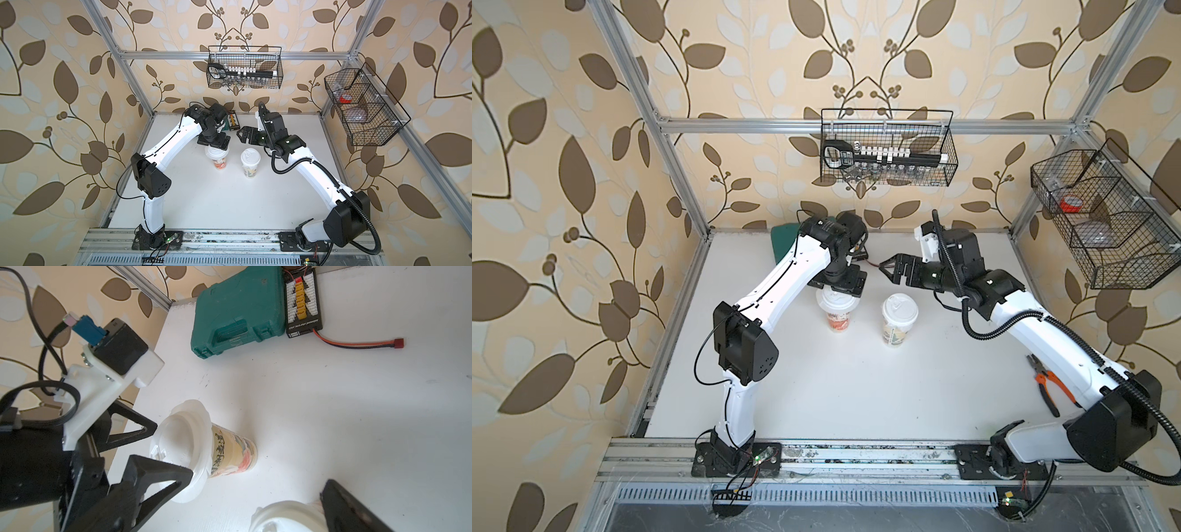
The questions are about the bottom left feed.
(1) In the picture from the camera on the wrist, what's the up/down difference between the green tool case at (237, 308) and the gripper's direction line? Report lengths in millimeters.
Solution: 41 mm up.
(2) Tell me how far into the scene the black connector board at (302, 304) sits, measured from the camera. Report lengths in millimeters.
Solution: 388 mm.
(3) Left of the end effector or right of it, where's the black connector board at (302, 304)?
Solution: Right.
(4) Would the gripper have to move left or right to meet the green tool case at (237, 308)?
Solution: Right.
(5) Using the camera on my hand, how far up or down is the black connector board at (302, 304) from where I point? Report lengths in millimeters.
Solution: 53 mm up.
